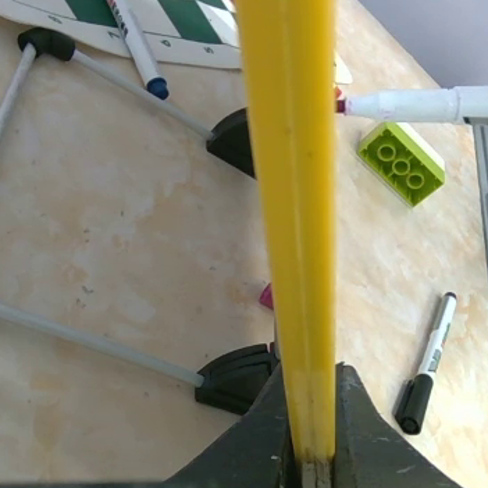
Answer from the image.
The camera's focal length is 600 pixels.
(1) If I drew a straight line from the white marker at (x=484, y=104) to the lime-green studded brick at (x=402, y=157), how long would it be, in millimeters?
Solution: About 308 mm
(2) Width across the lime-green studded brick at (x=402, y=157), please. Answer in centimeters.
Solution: About 4.3 cm
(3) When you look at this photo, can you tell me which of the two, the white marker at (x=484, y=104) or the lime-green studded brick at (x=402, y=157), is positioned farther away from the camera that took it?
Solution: The lime-green studded brick
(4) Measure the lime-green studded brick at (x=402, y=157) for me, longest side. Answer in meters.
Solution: About 0.069 m
